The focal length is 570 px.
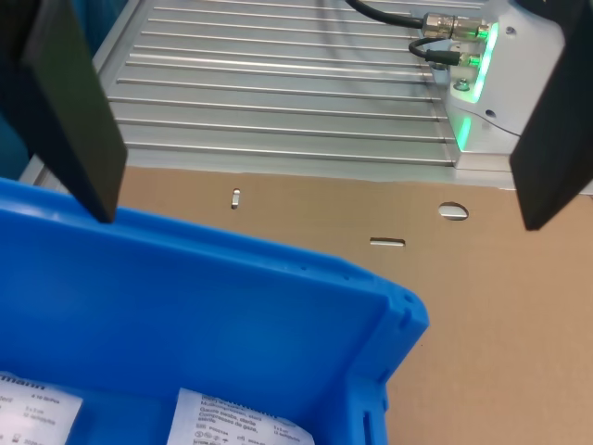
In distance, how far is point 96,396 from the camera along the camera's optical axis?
0.985 ft

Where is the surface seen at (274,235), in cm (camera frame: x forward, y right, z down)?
(44.8, -1.9, 1.2)

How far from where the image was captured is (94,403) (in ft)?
0.975

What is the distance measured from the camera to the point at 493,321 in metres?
0.398

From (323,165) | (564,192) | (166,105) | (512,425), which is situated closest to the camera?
(564,192)

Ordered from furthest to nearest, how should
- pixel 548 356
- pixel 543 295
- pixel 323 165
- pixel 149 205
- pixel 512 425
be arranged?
pixel 323 165
pixel 149 205
pixel 543 295
pixel 548 356
pixel 512 425

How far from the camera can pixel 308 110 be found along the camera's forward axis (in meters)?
0.600

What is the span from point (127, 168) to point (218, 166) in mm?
78

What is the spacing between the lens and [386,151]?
1.817 ft

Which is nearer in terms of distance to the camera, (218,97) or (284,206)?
(284,206)

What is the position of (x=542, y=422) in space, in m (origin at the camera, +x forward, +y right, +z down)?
(0.342, 0.144, 0.119)

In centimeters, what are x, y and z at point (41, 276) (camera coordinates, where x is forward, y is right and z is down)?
(24.9, -11.1, 2.4)

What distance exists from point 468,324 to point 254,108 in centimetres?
32.2

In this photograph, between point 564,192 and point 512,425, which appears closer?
point 564,192

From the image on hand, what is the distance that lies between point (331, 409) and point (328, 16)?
2.073 feet

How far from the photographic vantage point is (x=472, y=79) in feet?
1.928

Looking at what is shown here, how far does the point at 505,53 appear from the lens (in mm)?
533

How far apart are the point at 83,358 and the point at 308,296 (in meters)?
0.119

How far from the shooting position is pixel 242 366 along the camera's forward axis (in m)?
0.287

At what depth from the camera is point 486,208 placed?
493mm

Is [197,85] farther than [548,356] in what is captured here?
Yes

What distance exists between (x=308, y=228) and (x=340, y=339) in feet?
0.635

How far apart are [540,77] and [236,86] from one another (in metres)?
0.307
